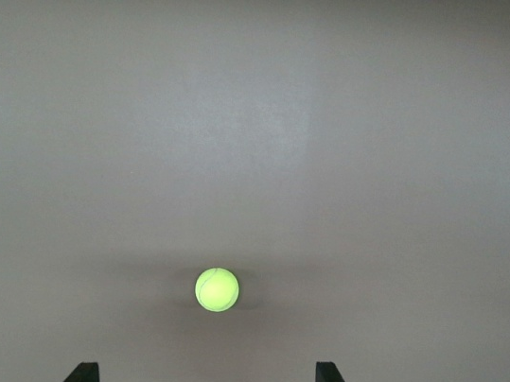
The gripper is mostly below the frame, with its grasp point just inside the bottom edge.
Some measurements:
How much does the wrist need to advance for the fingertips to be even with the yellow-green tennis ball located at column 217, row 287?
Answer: Looks like 0.365m.
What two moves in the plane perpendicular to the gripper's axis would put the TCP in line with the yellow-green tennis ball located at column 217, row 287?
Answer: Move 0.012m to the left and 0.053m down.
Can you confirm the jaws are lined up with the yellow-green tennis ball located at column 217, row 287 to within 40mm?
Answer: No.
